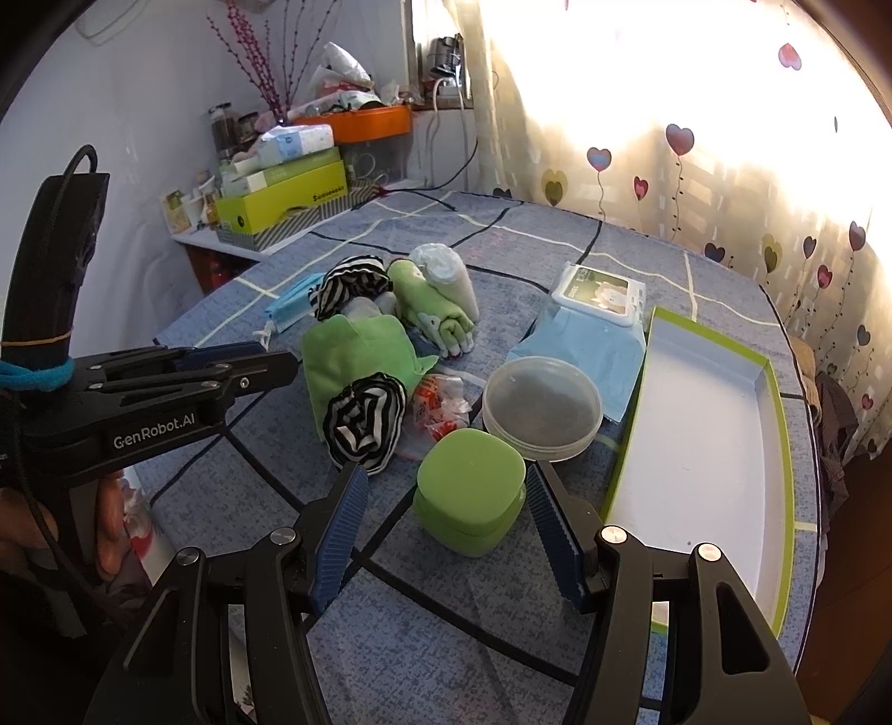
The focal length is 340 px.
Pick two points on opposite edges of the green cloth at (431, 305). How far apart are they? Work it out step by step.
Physical size ≈ 3.6 cm
Edges: (413, 325), (442, 295)
Apparent size = √((442 - 413)² + (325 - 295)²) = 42 px
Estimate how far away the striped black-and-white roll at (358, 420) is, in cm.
23.0
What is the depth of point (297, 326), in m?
0.34
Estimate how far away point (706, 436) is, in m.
0.22
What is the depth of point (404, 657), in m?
0.14
